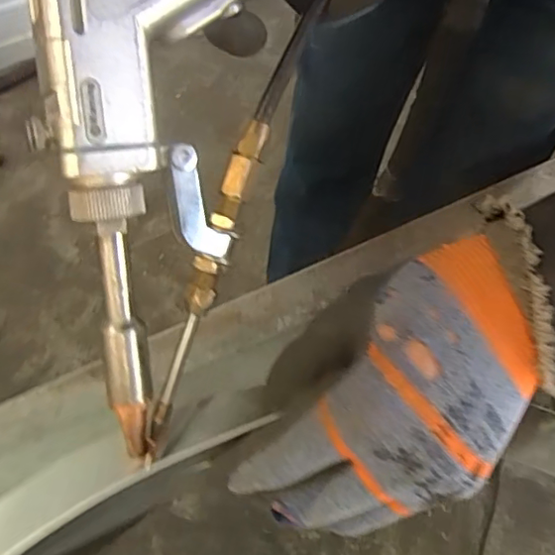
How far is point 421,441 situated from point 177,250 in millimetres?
957

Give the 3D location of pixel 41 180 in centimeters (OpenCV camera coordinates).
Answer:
(-49.8, -20.5, 118.2)

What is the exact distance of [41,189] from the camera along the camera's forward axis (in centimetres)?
117.5

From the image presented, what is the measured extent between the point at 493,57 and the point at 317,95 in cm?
19.5

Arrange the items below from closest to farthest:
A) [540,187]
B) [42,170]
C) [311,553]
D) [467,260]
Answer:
[467,260], [540,187], [311,553], [42,170]

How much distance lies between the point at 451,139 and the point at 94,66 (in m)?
0.447

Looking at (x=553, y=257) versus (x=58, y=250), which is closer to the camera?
(x=553, y=257)

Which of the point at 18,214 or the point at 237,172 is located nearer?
the point at 237,172

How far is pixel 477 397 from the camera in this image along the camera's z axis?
0.661 ft

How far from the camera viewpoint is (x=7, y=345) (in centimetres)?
99.6

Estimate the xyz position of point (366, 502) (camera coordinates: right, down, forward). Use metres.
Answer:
(0.032, 0.080, 0.212)

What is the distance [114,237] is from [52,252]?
3.148ft

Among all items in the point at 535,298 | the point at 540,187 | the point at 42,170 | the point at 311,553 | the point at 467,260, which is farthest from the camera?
the point at 42,170

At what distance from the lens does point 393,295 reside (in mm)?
220

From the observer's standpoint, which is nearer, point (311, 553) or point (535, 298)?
point (535, 298)

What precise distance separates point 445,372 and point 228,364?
0.120 m

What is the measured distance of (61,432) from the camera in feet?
0.857

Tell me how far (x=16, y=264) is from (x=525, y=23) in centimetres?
96.1

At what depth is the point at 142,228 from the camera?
118.0 centimetres

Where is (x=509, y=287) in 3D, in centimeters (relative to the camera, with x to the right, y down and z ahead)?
(8.6, 0.3, 21.0)

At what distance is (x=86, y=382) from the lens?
1.277 feet

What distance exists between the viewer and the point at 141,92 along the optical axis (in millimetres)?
194

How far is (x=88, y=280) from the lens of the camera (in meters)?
1.063
